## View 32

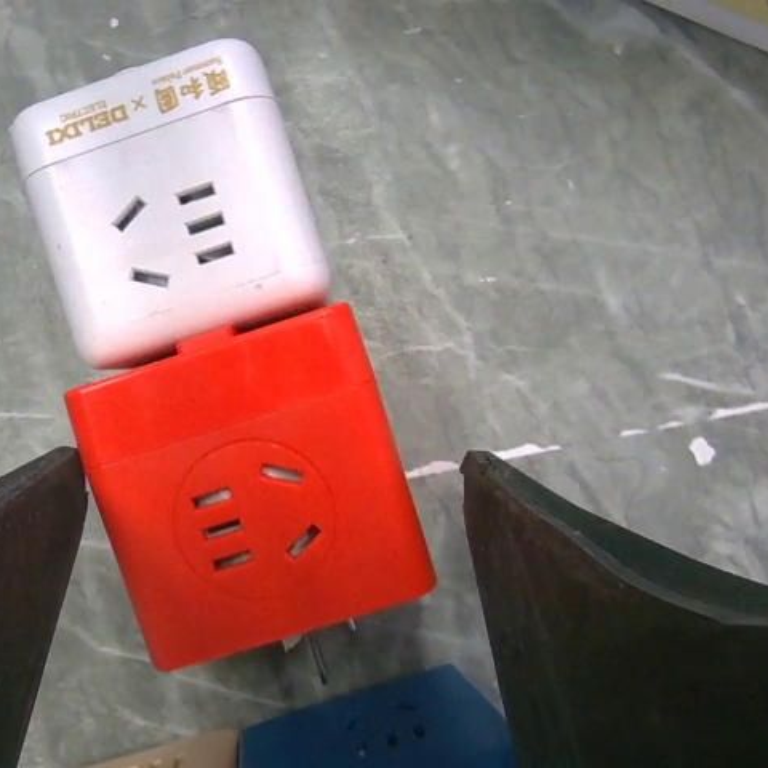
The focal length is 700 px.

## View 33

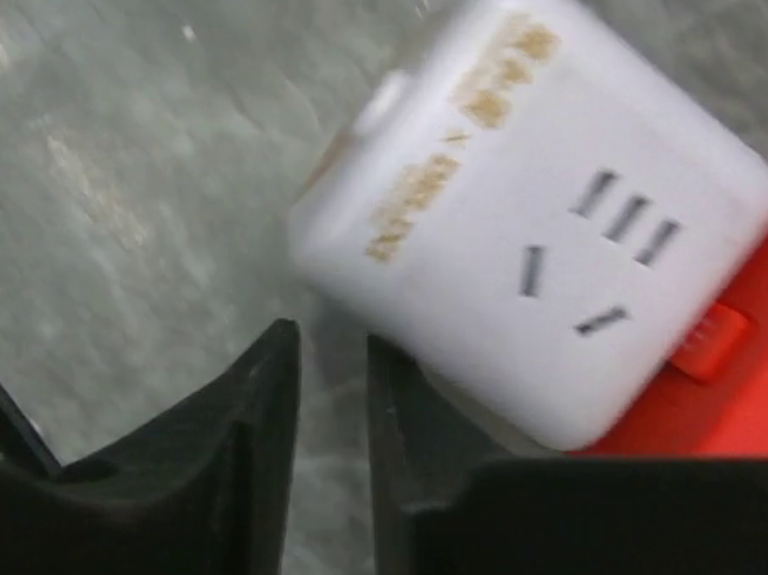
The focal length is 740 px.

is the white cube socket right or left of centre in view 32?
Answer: left
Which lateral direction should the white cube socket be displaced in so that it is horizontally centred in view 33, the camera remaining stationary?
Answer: left
